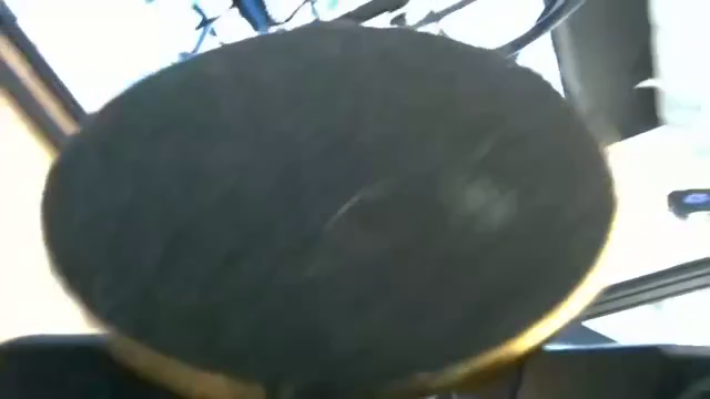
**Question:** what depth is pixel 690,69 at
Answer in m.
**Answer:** 2.516 m from the camera.

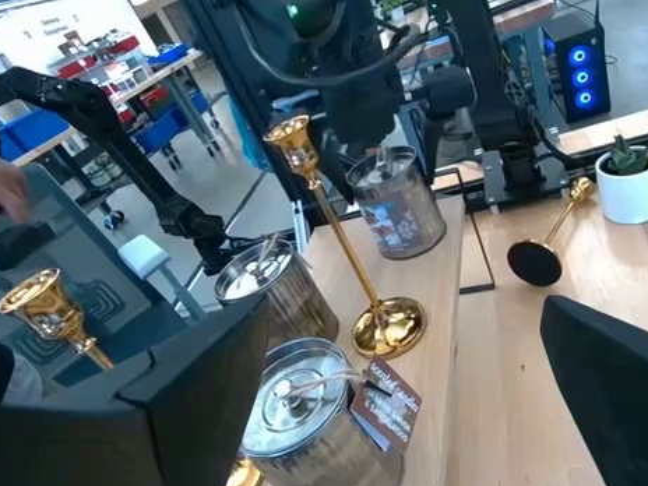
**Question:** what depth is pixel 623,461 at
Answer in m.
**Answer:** 0.074 m from the camera.

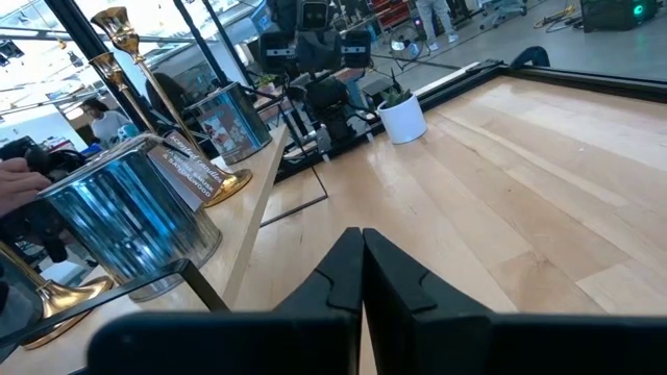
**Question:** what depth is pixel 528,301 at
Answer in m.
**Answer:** 0.263 m from the camera.

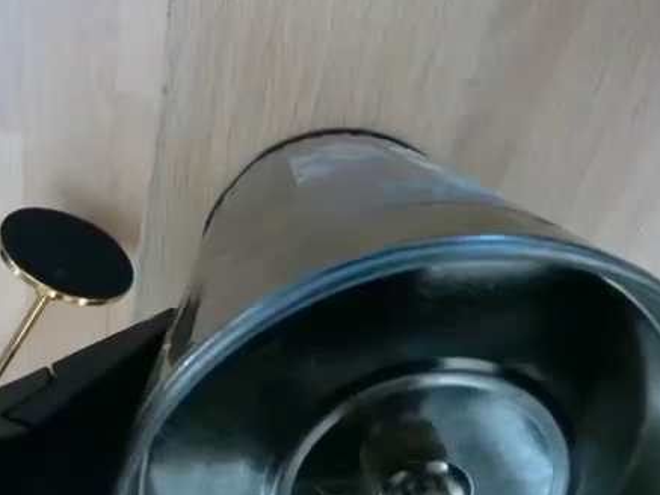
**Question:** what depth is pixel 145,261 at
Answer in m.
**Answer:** 0.131 m from the camera.

